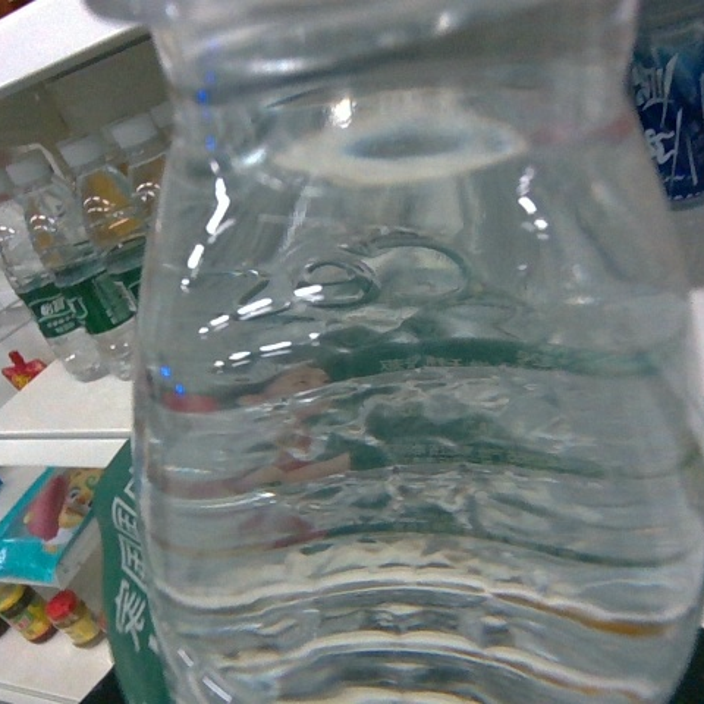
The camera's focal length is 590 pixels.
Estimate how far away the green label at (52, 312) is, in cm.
55.8
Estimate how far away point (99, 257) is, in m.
0.518
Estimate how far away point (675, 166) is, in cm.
48.4
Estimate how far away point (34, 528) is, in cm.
79.0
